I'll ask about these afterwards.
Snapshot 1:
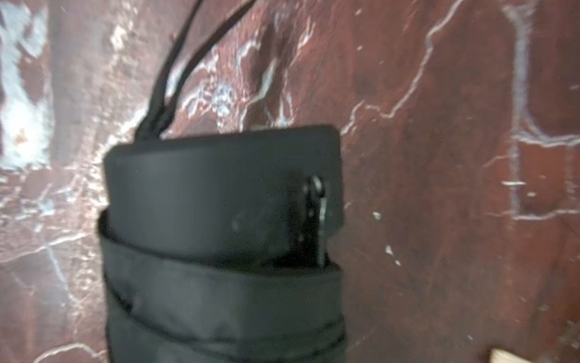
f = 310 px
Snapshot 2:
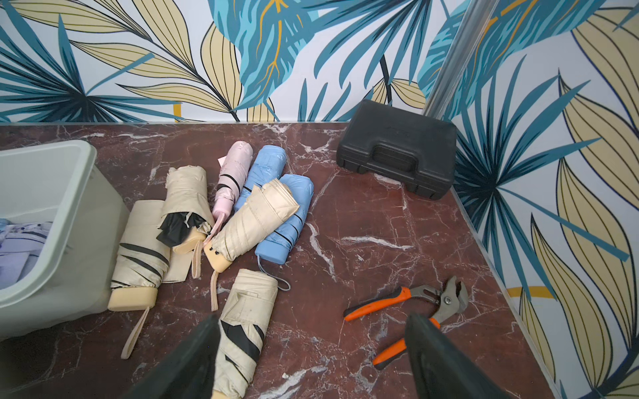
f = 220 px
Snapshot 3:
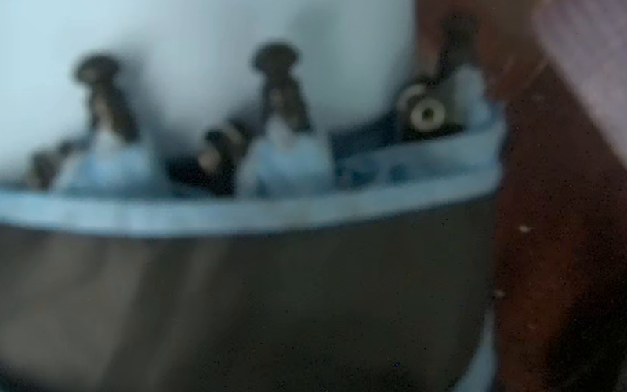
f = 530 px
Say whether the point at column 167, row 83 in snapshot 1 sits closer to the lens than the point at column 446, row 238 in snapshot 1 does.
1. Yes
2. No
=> 1. Yes
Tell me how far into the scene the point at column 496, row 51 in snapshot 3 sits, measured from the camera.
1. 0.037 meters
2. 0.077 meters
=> 2. 0.077 meters
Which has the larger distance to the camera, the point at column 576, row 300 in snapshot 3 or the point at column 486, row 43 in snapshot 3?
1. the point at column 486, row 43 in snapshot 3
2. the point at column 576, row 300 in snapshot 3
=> 2. the point at column 576, row 300 in snapshot 3
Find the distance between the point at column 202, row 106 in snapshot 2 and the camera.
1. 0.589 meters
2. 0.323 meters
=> 1. 0.589 meters
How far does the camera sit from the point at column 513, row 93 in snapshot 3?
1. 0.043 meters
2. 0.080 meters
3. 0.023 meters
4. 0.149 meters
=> 2. 0.080 meters
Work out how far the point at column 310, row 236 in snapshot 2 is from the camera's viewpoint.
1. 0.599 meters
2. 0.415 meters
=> 2. 0.415 meters
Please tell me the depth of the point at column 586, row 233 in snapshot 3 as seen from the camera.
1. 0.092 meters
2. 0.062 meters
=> 1. 0.092 meters
